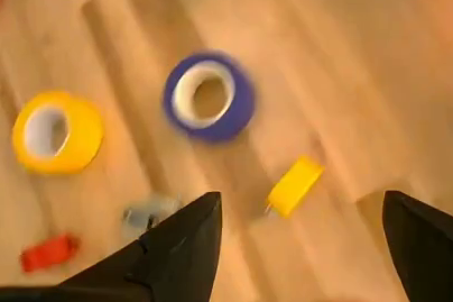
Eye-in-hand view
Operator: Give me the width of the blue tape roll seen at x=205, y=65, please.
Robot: 6.4 cm
